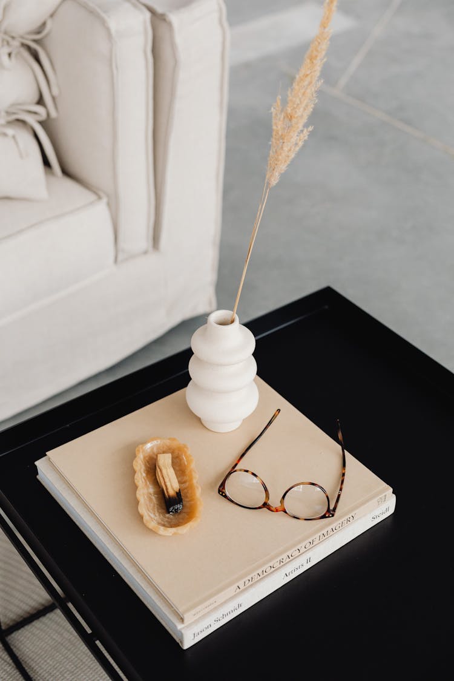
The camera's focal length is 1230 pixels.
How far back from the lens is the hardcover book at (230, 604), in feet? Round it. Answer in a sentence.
The distance between the lens and the hardcover book at (230, 604) is 4 feet.
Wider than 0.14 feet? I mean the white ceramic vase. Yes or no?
yes
